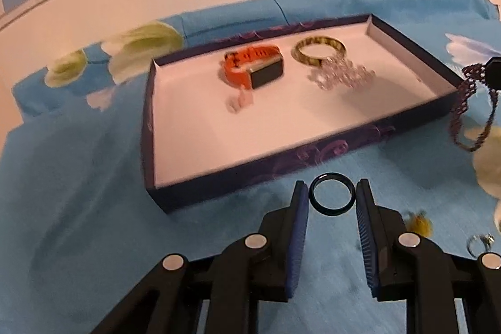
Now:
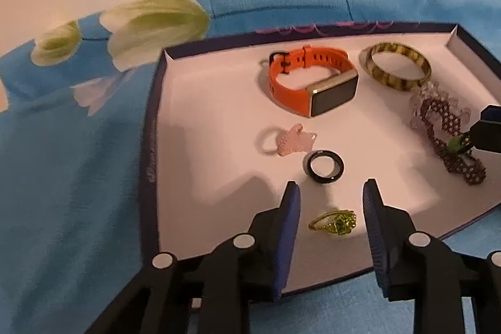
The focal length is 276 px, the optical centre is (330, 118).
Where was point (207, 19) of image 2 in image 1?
[181, 39]
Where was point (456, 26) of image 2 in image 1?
[370, 16]
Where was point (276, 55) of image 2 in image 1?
[229, 54]
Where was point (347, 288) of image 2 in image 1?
[275, 185]
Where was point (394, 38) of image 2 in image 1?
[318, 33]
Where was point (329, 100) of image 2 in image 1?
[263, 77]
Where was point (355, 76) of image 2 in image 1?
[280, 59]
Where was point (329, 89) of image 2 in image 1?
[262, 69]
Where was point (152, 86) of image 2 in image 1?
[147, 85]
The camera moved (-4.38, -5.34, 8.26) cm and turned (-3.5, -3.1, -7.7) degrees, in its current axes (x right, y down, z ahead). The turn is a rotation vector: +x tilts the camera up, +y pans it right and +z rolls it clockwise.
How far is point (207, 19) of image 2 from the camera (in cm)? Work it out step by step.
In image 1: (181, 39)
Lens distortion: too large to triangulate
Estimated depth ≈ 24.9 cm
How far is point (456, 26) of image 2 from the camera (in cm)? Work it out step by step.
In image 1: (370, 16)
Lens distortion: too large to triangulate
Estimated depth ≈ 27.6 cm
